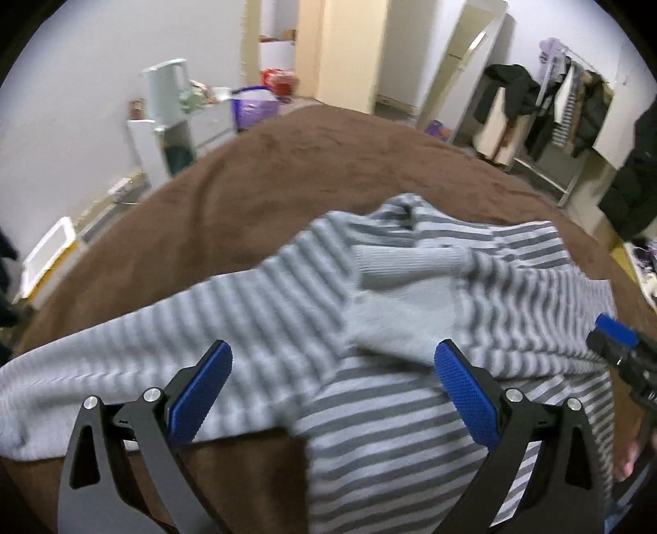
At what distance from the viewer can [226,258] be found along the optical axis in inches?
8.58

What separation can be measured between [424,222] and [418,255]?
0.190 feet

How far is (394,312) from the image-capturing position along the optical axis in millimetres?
166

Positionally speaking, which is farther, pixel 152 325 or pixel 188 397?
pixel 152 325

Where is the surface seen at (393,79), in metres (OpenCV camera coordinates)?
(0.530, -1.600, 1.598)

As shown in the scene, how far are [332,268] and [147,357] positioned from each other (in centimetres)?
17.1

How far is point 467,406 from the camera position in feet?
0.241

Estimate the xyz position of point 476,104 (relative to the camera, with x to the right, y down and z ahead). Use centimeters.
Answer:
(104.7, -119.2, 127.1)

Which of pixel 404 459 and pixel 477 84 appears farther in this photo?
pixel 477 84

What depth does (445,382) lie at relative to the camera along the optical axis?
0.314 ft

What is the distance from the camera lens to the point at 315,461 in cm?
12.5

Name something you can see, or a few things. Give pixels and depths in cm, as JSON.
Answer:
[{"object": "striped sweater", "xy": [255, 312], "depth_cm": 18.1}, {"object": "brown bed", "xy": [255, 193], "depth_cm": 27.3}]

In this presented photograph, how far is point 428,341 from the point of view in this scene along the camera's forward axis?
15.8cm

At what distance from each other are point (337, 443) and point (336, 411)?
23 millimetres

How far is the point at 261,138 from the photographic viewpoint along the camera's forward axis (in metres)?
0.349

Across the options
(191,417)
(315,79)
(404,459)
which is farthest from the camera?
(315,79)

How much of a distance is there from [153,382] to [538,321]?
1.062ft

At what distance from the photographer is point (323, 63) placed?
1.554 m
